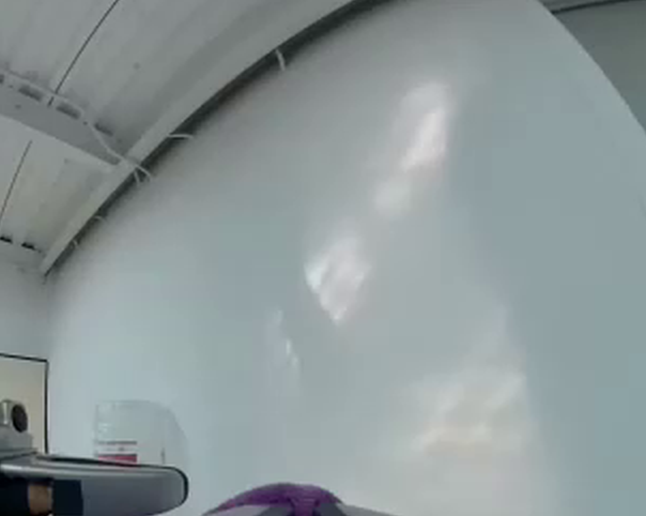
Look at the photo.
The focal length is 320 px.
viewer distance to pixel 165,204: 69.0 in
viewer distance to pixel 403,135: 38.9 in
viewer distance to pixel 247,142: 58.0 in
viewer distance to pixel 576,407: 19.1 in
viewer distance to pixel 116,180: 80.5 in
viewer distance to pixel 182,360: 46.6 in
